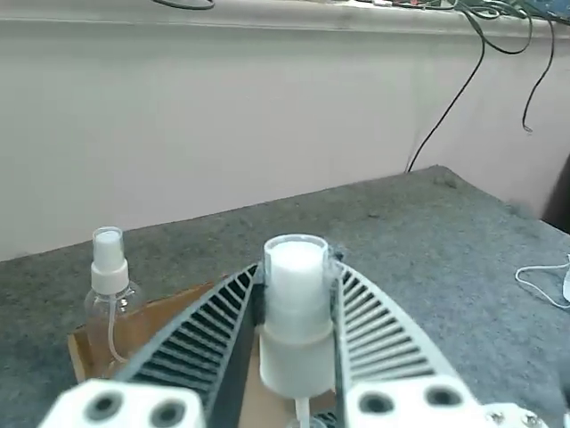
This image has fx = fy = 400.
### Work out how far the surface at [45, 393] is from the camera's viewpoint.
31.2 cm

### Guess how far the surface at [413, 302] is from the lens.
44.0 cm

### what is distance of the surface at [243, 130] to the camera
51.9 cm

